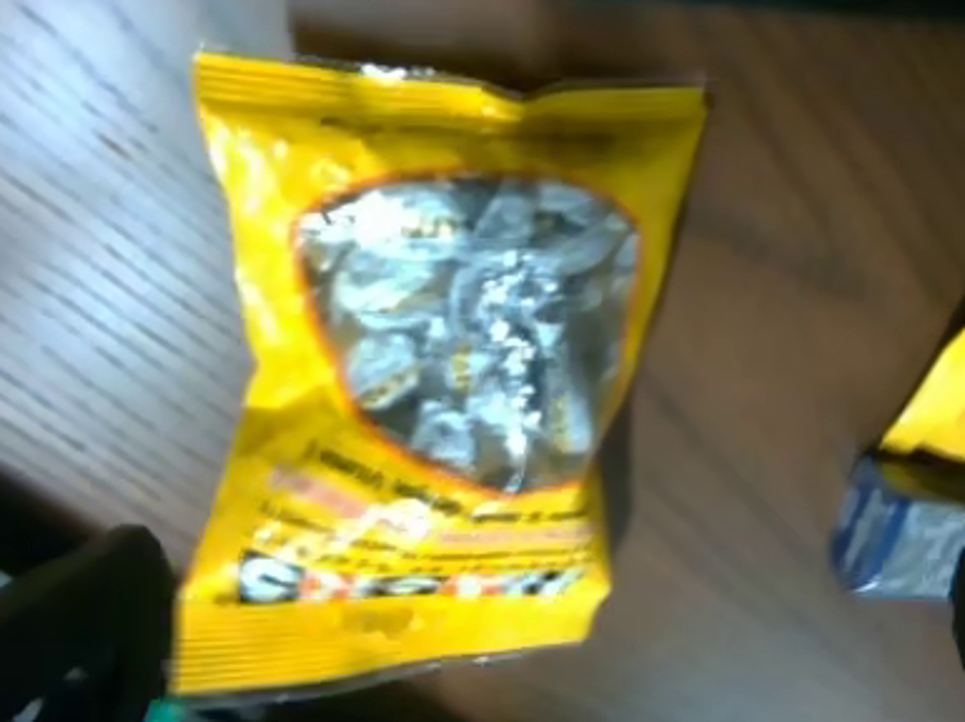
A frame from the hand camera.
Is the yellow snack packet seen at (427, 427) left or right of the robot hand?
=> left
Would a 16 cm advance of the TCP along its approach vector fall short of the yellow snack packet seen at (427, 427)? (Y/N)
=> N
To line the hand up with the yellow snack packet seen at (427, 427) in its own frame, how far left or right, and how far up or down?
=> left 3.0 cm and down 3.7 cm
